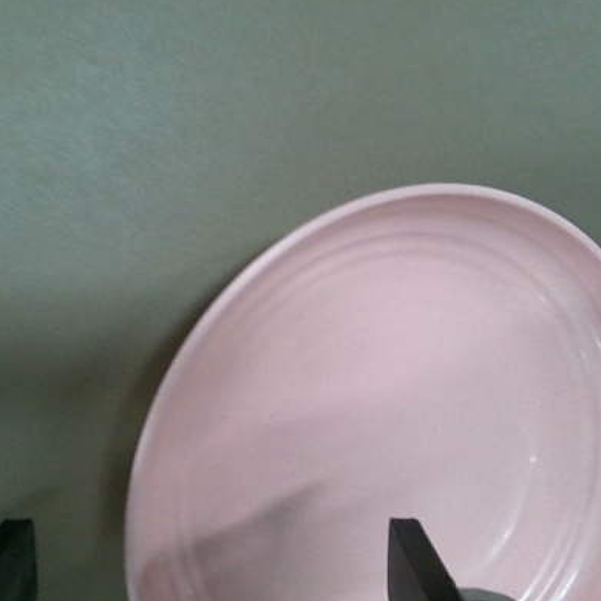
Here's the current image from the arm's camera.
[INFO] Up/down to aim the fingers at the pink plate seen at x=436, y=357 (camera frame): Up.
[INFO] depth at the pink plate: 0.205m.
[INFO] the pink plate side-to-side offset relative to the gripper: Right: 0.074m.
